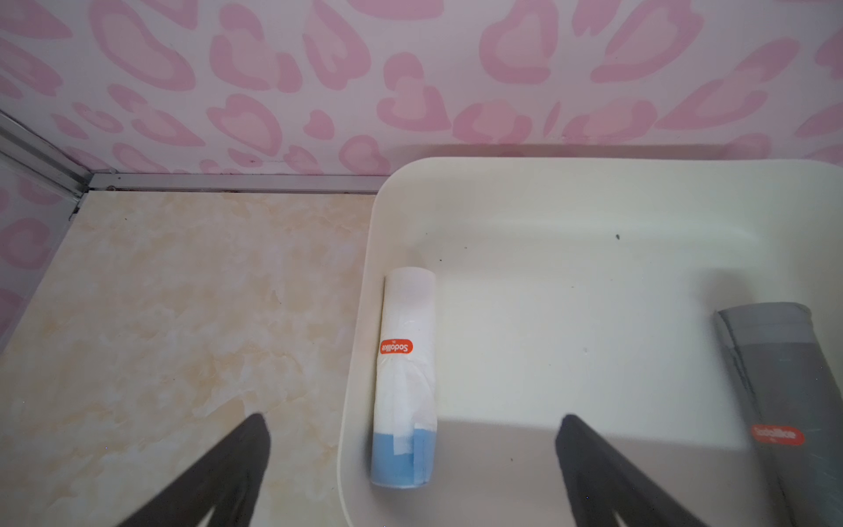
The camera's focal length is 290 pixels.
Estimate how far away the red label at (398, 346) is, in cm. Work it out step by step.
Real span ≈ 2.4 cm
Opposite edges: (380, 346), (412, 346)
Span in pixels = 412 - 380 = 32 px
Depth = focal length × real span / span in pixels = 290 × 2.4 / 32 = 21.8 cm
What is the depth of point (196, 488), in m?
0.065
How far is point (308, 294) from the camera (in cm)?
29.2
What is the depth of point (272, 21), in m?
0.220
